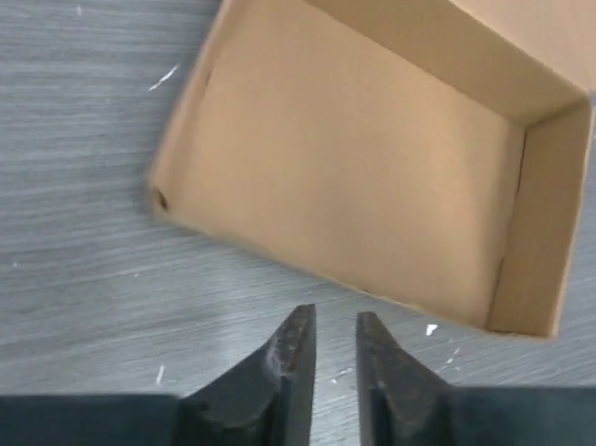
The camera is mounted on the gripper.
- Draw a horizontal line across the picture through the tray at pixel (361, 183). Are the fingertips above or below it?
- The fingertips appear below the tray at pixel (361, 183) in the picture.
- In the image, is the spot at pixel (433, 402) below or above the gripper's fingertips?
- The spot at pixel (433, 402) appears below the gripper's fingertips in the image.
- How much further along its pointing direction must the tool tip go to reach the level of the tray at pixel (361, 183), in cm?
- 17.1 centimeters along the approach axis.
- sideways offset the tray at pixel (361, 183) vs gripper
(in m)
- 0.018 meters to the right, roughly.
